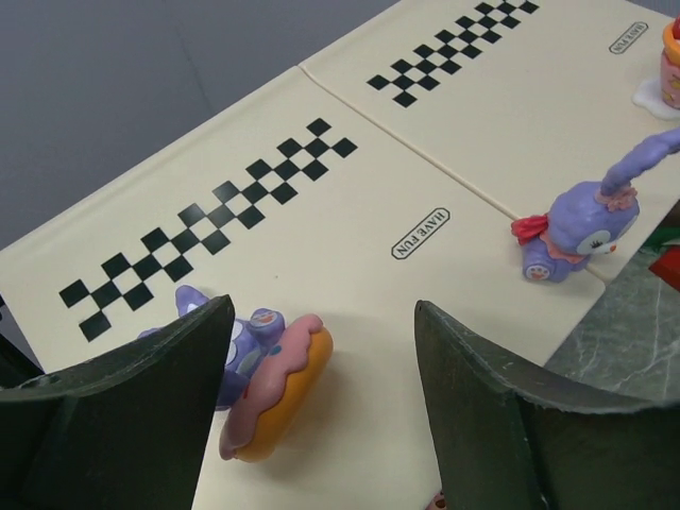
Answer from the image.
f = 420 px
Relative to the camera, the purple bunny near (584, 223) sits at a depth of 166 mm.
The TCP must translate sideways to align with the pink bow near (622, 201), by 116 mm right.
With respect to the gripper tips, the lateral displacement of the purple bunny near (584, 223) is 105 mm right.
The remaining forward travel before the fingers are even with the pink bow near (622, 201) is 39 mm.
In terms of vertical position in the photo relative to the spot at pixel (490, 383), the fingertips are further up.
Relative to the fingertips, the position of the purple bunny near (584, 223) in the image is higher.
